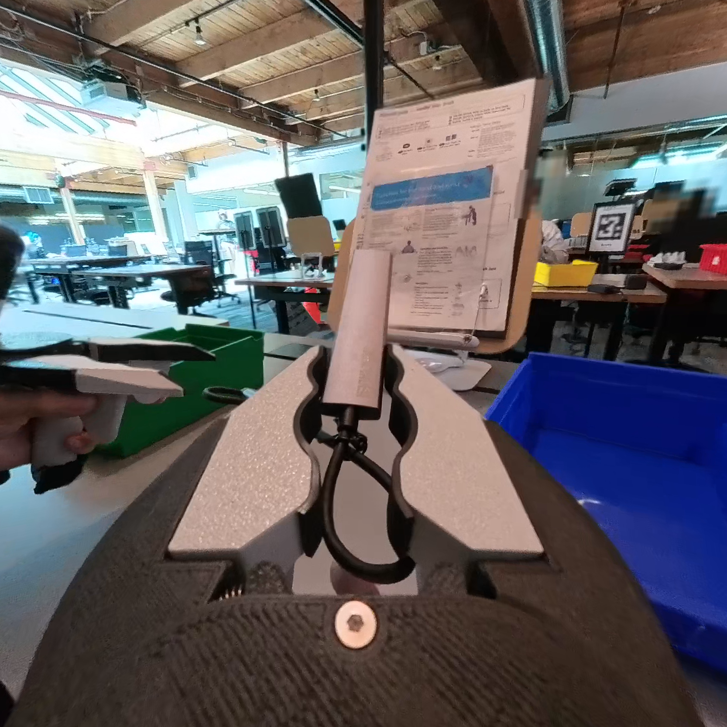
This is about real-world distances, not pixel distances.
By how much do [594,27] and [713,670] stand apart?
22.540 feet

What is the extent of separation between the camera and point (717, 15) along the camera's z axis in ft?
14.764

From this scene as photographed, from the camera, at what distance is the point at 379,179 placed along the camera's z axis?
2.205 feet

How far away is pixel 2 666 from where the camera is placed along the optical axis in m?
0.217

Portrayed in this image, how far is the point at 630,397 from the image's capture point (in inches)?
16.64

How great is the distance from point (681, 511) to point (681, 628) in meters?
0.179

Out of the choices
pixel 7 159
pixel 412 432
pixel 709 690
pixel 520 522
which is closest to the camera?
pixel 520 522

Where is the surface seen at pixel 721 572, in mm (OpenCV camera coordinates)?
(276, 161, 270)

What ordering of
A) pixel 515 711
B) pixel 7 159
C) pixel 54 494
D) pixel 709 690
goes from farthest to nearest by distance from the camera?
pixel 7 159 → pixel 54 494 → pixel 709 690 → pixel 515 711

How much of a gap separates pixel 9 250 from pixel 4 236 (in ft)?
0.035

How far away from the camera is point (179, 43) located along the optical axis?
4.823 m

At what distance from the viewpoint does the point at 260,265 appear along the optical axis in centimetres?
364.0

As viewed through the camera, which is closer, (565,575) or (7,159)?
(565,575)

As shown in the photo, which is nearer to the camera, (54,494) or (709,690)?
(709,690)

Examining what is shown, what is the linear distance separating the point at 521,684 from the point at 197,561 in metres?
0.052

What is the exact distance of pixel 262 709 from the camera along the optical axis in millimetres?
40

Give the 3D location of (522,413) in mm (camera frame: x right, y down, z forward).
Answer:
(198, 64, 441)

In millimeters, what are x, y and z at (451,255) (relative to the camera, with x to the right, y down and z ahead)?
(144, -176, 588)

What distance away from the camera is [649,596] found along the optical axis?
0.201 metres

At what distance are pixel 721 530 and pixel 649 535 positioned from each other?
6.1 cm

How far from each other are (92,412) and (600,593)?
29.7 centimetres

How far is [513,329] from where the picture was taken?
531 millimetres

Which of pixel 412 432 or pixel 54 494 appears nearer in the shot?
pixel 412 432
